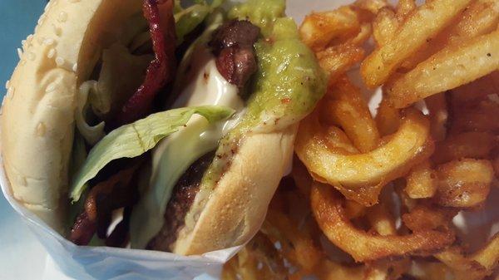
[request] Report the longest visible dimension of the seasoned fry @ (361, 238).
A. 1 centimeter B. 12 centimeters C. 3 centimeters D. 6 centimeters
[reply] D
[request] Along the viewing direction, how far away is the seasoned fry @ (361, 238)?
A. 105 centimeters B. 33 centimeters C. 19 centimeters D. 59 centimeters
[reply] B
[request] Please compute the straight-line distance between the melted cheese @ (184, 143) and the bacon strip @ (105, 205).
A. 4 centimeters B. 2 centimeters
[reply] A
